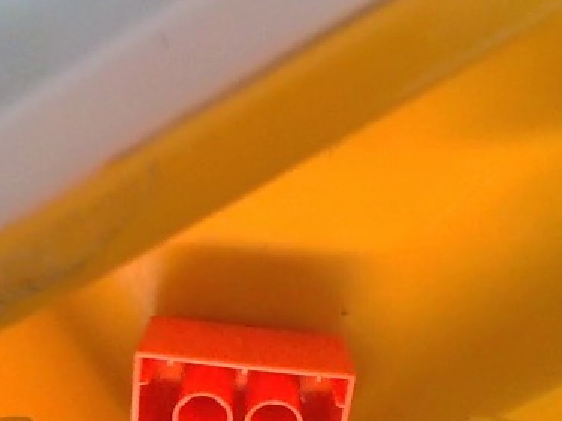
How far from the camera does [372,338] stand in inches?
5.92

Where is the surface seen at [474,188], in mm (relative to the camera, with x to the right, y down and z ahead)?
(46, -5, 142)

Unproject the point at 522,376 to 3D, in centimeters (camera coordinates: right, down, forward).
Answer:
(6.3, 4.3, 15.5)

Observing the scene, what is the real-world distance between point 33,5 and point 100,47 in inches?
0.69

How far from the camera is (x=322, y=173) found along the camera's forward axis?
139 millimetres

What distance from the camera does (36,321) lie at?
0.135m

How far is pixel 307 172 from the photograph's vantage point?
13.9 centimetres

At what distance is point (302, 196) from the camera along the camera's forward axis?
0.461 ft

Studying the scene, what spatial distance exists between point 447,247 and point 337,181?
0.032 metres

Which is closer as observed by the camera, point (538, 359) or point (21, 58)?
point (21, 58)

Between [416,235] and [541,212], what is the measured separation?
0.030 meters

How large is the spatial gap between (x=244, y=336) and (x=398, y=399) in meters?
0.046

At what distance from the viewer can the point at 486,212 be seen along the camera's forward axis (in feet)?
0.471

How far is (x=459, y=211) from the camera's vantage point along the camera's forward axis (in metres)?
0.143

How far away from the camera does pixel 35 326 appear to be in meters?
0.134

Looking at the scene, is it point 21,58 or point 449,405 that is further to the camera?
point 449,405

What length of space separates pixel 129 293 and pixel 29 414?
0.037 m

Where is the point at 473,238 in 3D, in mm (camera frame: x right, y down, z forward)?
(46, 7, 145)

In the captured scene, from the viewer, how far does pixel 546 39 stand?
0.440 ft

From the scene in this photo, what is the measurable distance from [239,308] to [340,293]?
2.5 cm
